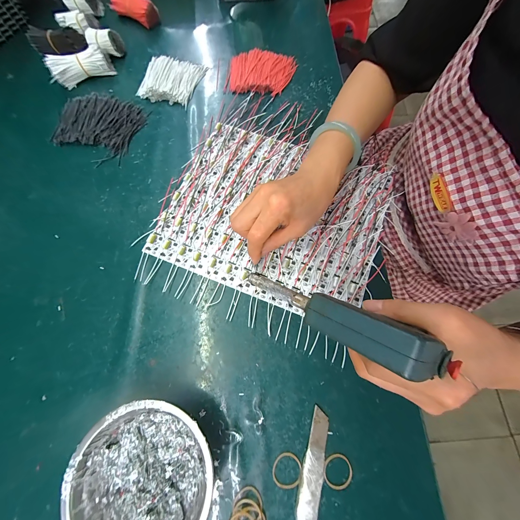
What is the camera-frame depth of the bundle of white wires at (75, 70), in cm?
37.3
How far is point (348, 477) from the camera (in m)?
0.226
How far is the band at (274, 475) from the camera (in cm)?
22.7
